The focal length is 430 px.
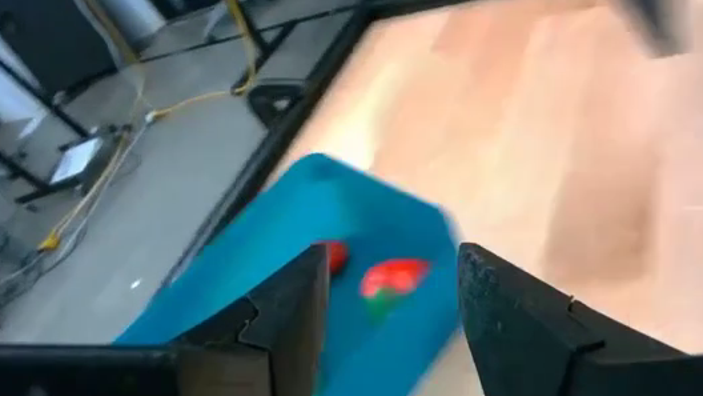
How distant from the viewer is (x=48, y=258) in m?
2.44

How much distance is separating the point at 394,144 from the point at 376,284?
0.437 feet

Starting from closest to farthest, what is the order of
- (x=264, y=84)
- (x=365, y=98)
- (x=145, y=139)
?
(x=365, y=98) < (x=264, y=84) < (x=145, y=139)

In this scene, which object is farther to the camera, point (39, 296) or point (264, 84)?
point (39, 296)

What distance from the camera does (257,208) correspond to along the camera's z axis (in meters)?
0.26

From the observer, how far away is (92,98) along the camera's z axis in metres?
4.10

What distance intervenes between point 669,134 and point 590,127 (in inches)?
1.62

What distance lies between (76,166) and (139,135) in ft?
1.44

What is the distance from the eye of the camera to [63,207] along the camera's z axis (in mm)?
2780

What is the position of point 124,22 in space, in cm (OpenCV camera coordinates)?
(-215.7, -167.2, 406.8)

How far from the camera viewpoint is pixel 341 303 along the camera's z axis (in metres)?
0.26

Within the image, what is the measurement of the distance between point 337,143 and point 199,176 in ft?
6.69

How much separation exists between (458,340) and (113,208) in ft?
8.75

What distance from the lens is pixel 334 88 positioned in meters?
0.44

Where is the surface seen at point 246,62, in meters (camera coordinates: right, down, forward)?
(-0.717, -0.934, 2.953)

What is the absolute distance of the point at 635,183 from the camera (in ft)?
0.74

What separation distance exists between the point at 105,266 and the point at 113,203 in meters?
0.55

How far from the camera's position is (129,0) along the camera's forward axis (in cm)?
401.8

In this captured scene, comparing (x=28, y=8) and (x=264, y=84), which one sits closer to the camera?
(x=264, y=84)

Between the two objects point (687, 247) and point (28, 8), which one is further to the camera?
point (28, 8)

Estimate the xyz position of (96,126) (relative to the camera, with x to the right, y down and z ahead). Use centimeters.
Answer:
(-205.9, -58.2, 347.8)

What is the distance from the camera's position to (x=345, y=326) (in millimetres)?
250

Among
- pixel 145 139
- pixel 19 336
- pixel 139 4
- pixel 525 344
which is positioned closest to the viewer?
pixel 525 344
